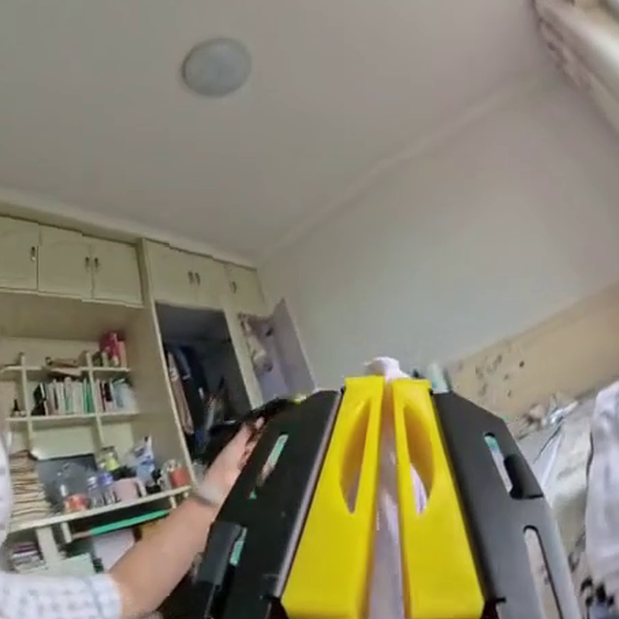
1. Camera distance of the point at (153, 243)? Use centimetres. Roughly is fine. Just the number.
334
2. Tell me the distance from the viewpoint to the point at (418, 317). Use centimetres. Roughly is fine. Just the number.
307
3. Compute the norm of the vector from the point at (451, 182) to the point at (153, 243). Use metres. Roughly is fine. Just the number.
2.57
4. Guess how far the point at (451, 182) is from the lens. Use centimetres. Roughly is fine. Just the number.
309
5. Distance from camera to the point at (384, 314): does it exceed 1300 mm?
yes
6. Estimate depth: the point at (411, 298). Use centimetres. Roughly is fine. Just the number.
314
